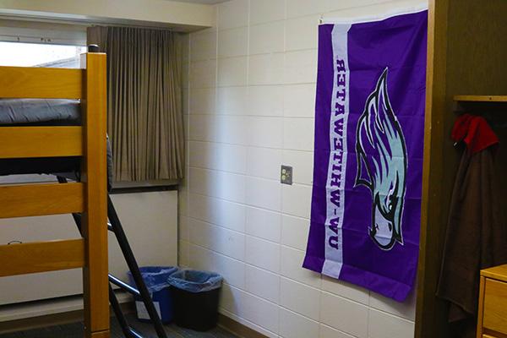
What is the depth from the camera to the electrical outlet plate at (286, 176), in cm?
381.1
